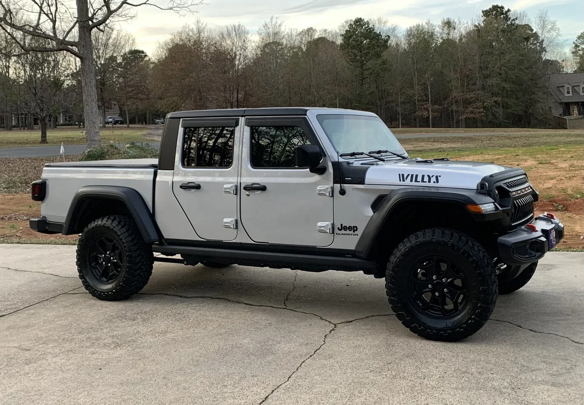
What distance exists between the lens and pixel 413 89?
69938 mm

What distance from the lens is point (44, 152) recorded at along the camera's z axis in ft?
96.6

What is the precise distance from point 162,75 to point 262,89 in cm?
934

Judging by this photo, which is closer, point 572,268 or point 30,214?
point 572,268

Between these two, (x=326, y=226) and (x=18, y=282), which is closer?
(x=326, y=226)

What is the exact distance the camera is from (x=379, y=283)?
628 cm

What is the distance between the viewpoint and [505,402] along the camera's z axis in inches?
131

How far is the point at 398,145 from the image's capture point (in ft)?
18.5

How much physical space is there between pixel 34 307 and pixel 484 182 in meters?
4.43

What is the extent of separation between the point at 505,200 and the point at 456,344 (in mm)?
1177

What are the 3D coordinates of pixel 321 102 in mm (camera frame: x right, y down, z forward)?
(3044, -10340, 58031)

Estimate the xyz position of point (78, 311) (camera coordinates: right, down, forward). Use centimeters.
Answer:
(-207, 105, 543)

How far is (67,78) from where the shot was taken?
1610 inches

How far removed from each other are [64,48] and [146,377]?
748 inches

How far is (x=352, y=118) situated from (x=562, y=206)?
707 centimetres

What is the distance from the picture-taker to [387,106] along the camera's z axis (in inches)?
2832

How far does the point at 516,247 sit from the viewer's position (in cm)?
414

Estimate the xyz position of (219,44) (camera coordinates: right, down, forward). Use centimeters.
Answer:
(-614, -1327, 4712)

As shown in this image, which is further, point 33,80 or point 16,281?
point 33,80

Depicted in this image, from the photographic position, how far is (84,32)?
20188mm

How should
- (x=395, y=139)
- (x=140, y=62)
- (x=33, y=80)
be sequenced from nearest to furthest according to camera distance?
(x=395, y=139) → (x=33, y=80) → (x=140, y=62)

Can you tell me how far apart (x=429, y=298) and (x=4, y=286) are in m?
4.79

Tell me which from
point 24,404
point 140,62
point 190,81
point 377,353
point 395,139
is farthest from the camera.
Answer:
point 140,62
